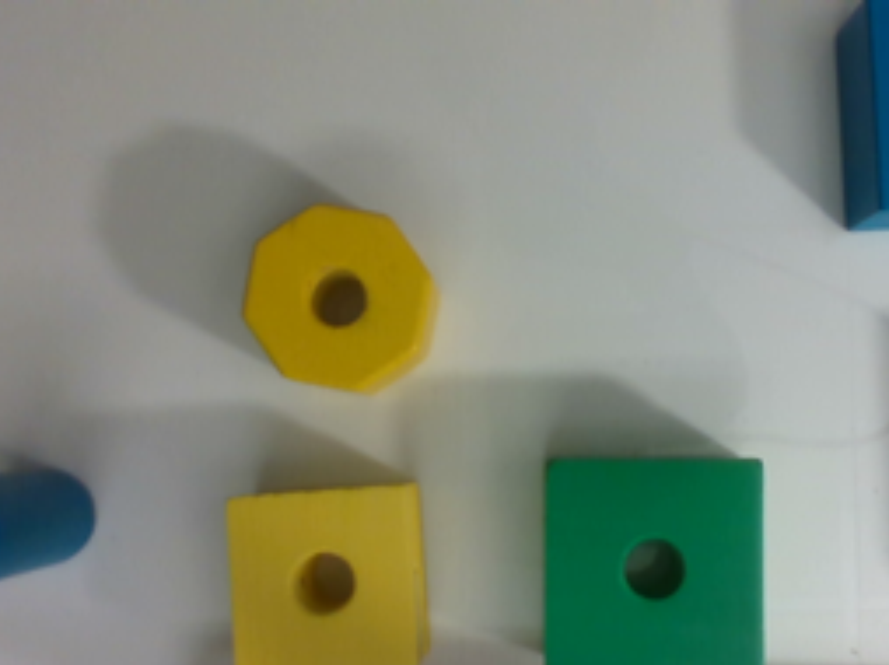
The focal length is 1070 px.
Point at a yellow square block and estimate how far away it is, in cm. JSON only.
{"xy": [327, 561], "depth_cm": 31.7}
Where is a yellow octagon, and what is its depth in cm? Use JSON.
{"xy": [344, 299], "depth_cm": 32.0}
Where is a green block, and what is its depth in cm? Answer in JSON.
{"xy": [656, 540], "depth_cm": 5.6}
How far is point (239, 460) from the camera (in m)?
0.32
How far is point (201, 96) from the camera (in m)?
0.32
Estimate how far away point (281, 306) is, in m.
0.29
